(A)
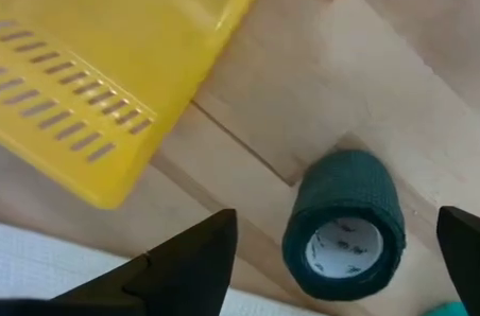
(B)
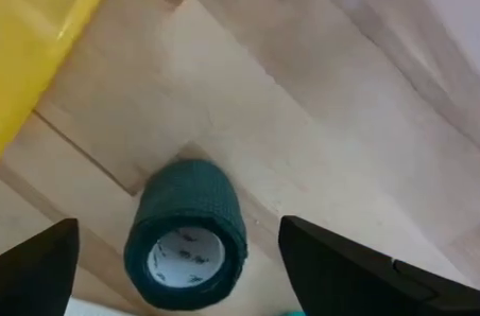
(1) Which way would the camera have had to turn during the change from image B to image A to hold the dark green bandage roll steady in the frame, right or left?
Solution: Right
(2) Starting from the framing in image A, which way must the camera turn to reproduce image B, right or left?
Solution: Right
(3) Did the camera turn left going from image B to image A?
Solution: Yes
